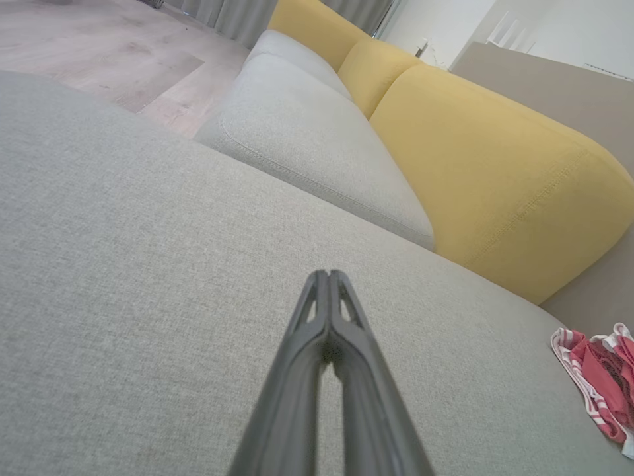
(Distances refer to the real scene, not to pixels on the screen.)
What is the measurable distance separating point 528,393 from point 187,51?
249.0 centimetres

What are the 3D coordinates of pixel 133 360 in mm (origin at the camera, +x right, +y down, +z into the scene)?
(-100, 67, 174)

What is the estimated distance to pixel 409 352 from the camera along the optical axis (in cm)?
28.5

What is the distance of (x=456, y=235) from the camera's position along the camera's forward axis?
2.511 ft

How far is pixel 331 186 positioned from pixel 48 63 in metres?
1.184

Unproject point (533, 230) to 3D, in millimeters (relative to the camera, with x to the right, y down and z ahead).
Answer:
(454, -16, 658)

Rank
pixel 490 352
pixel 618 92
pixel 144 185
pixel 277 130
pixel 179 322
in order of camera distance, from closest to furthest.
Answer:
pixel 179 322, pixel 144 185, pixel 490 352, pixel 277 130, pixel 618 92

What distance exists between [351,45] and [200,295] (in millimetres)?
2801

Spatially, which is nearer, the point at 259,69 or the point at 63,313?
the point at 63,313

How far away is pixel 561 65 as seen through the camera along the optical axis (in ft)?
3.545

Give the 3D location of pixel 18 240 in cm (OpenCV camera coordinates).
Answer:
(-17.9, 0.2, 19.2)

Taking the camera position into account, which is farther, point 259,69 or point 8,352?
point 259,69

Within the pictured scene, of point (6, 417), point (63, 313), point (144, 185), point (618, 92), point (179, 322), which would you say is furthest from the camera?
point (618, 92)

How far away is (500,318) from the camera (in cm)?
44.3

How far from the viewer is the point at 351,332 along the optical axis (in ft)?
0.249

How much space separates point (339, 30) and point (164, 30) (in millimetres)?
1259

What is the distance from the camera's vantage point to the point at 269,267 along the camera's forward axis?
0.921ft

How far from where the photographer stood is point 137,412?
0.158 metres

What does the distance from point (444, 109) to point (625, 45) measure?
2.785ft

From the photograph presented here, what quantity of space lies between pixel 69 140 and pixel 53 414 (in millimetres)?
246

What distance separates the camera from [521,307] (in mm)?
555

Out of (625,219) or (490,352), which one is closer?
(490,352)

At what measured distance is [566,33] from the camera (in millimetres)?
1446
